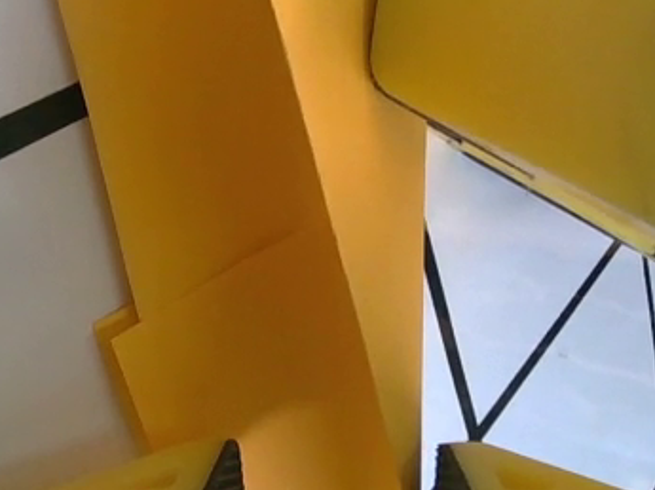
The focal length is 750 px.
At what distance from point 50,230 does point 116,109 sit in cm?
1.6

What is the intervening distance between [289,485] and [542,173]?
0.212 ft

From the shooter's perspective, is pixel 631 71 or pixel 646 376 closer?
pixel 631 71

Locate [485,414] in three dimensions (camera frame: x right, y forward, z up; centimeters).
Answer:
(3.4, 16.5, -3.7)

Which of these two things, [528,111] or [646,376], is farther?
[646,376]

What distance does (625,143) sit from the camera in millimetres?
61

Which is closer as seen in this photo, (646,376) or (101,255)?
(101,255)

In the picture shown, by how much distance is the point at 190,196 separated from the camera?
9.7 cm

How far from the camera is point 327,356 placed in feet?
0.360

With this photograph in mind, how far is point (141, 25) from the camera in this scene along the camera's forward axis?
8.9 cm

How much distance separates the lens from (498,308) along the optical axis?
0.164 metres

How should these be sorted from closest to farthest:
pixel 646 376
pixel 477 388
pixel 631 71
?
pixel 631 71 < pixel 477 388 < pixel 646 376

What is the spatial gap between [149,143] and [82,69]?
1.2 cm

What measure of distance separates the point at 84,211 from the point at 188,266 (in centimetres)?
1.6

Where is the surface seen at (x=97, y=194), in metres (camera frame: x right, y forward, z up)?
(-0.027, 0.089, 0.006)

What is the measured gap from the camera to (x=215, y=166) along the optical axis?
0.099m

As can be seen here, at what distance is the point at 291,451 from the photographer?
0.363 feet

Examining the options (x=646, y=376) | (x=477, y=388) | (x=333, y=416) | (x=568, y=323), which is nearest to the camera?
(x=333, y=416)

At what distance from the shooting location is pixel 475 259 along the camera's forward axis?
155 millimetres

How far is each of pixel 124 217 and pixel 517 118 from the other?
49mm

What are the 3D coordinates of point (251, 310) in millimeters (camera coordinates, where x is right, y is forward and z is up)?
(-10, 104, -9)

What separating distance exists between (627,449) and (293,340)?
0.548ft

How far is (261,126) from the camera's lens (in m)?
0.101
